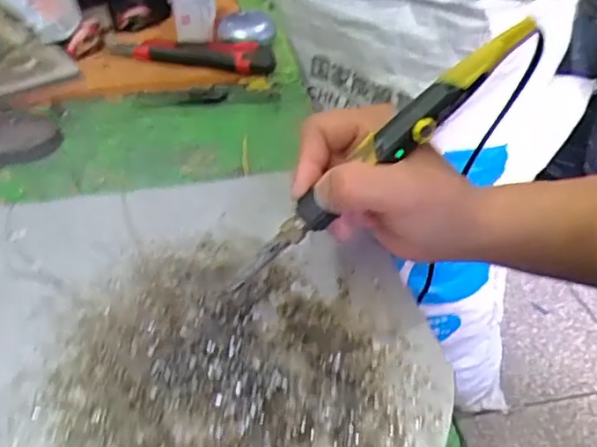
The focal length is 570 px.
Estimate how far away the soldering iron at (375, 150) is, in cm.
28.2
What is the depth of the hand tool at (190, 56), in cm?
55.6
